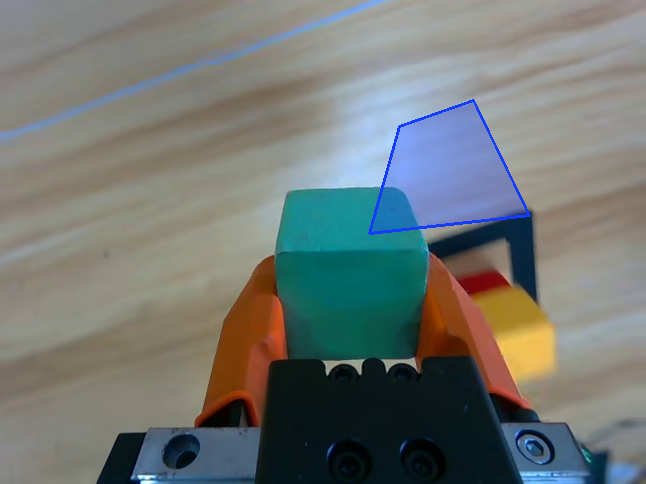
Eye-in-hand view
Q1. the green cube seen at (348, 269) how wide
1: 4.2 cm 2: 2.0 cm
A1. 1

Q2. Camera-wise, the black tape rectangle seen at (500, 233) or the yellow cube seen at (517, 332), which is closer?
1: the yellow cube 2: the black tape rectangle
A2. 1

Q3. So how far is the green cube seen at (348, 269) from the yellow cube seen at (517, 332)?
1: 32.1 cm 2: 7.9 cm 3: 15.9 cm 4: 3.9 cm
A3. 3

